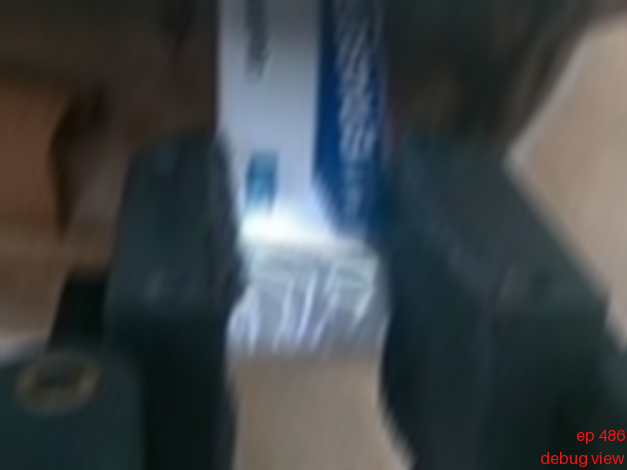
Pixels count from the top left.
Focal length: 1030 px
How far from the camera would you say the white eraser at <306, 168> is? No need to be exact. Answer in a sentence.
The white eraser at <306, 168> sits about 10 cm away.

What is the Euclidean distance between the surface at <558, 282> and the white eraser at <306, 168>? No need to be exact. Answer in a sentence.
I get 3 cm.

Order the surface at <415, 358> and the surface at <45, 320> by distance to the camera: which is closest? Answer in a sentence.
Pretty sure it's the surface at <415, 358>.

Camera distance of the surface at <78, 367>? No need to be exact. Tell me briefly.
Maybe 7 cm.

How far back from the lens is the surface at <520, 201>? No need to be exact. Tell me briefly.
Approximately 9 cm.

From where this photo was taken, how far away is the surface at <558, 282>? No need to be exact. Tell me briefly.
8 cm, roughly.

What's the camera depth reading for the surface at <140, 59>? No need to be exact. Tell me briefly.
Estimated at 15 cm.

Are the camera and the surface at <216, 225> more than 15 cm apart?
nope

